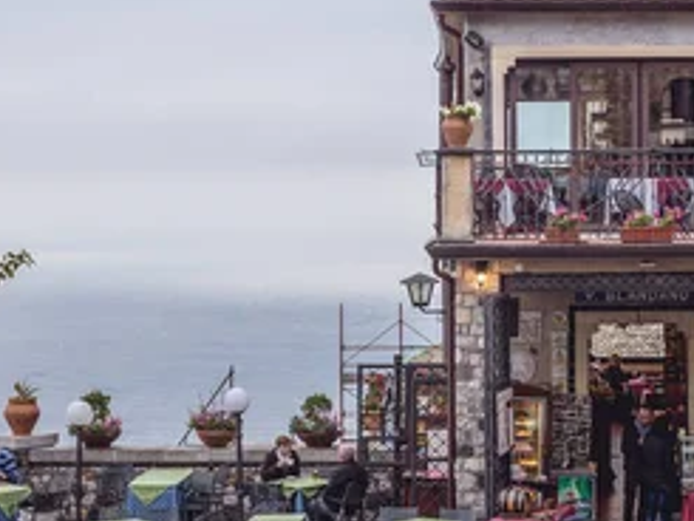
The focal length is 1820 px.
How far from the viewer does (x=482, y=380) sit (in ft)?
82.1

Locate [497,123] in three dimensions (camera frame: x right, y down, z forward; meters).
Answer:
(2.13, -1.95, 25.81)

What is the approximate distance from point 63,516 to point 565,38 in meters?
9.58

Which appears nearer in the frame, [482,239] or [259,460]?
[482,239]

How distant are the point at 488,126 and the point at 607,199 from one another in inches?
104

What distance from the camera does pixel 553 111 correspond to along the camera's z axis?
2575cm

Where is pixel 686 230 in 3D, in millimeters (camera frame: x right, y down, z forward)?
(4418, -388, 23528)

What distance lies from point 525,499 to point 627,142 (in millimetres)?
5656

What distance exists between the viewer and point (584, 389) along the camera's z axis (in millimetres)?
26651

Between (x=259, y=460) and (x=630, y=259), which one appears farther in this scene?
(x=259, y=460)

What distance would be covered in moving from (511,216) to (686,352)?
421 centimetres

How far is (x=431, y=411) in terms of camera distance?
26447 millimetres

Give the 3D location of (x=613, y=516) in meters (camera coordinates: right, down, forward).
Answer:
(3.83, 3.69, 26.06)

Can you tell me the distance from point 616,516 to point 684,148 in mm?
5528

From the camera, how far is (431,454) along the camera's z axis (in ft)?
84.9

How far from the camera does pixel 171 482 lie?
2385cm

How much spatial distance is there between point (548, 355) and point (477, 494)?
2844 mm

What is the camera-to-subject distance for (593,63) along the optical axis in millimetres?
25662

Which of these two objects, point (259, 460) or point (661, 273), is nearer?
point (661, 273)

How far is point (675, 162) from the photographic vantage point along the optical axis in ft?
79.7

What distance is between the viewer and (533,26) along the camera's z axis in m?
25.7
